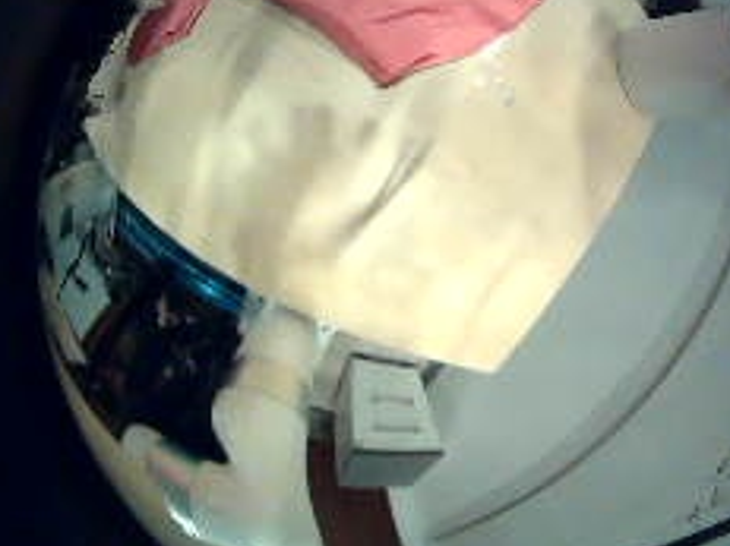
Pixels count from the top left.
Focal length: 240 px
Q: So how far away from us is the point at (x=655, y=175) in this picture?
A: Approx. 13.0 in
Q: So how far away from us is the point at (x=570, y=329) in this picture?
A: Approx. 23.1 in
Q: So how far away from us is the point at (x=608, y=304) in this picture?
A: Approx. 18.5 in
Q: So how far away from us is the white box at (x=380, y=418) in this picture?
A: Approx. 39.0 in
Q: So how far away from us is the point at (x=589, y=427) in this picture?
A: Approx. 16.7 in
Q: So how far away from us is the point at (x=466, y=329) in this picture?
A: Approx. 13.0 in
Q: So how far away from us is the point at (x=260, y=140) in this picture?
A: Approx. 9.1 in
